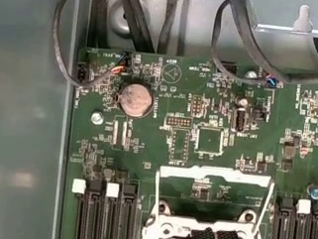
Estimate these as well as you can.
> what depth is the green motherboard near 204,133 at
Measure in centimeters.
about 24.9 cm
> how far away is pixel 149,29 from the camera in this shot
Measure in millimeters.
about 265 mm
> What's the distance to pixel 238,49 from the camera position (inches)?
about 10.1 in
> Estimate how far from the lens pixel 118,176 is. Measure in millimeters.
about 254 mm
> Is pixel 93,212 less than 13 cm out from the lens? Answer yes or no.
no
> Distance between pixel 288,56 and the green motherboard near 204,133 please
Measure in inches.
about 3.0 in
